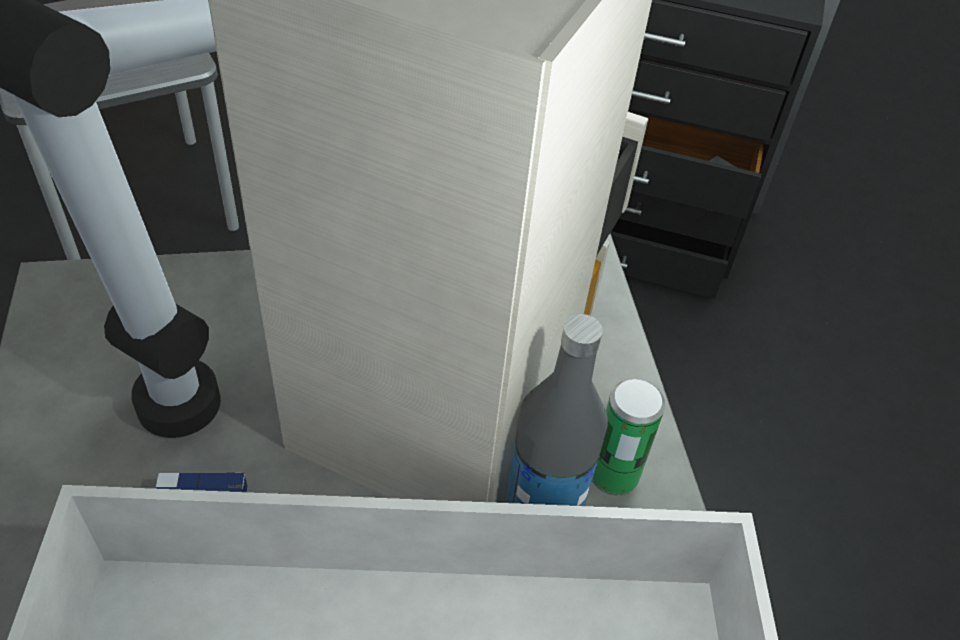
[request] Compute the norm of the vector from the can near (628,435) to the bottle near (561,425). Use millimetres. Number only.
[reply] 145
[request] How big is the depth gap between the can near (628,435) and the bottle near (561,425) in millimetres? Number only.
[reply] 122
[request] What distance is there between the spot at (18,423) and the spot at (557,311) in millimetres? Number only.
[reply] 589
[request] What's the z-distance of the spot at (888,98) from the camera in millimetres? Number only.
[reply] 2923
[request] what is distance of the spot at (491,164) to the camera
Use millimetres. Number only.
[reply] 580
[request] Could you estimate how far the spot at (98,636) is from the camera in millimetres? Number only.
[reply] 828
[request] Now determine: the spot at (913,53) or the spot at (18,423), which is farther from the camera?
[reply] spot at (913,53)
